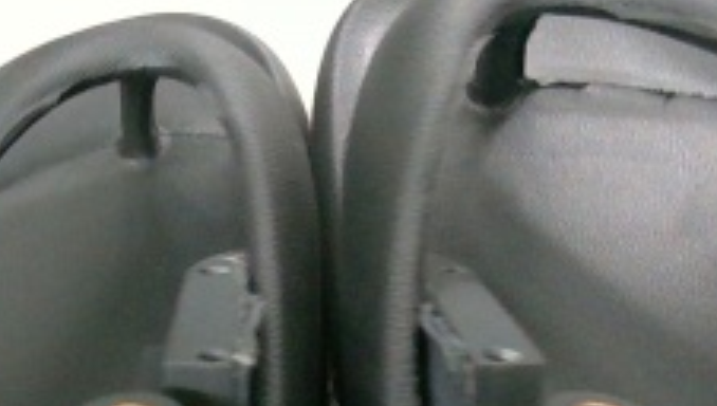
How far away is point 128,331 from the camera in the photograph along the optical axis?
0.153 meters

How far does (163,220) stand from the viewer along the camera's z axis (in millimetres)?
169

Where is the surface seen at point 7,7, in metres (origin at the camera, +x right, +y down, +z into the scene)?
(-0.135, -0.076, 0.259)

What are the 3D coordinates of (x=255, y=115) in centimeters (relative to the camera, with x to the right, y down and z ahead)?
(-1.9, -1.6, 12.7)

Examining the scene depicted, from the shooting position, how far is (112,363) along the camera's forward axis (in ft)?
0.485

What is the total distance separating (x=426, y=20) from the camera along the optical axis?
128mm

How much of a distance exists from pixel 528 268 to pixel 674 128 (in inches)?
2.13

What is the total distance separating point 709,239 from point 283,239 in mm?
102

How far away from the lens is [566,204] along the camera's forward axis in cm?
16.7

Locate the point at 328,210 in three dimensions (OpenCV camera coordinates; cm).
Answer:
(-0.5, 0.1, 12.0)

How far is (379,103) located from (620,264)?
7.0 cm

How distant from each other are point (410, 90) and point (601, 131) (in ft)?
0.258

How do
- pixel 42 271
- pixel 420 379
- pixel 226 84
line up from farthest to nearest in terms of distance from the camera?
pixel 42 271
pixel 226 84
pixel 420 379

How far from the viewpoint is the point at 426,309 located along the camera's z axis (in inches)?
3.57

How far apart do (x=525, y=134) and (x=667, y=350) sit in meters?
0.061

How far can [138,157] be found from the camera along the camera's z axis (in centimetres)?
17.8

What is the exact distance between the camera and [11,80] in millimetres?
169

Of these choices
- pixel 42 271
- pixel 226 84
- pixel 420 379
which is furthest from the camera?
pixel 42 271

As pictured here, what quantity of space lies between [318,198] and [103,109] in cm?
8.6

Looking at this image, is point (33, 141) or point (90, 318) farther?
point (33, 141)

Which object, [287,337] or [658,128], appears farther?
[658,128]

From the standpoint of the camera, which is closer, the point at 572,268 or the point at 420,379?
the point at 420,379

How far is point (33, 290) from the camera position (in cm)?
16.0
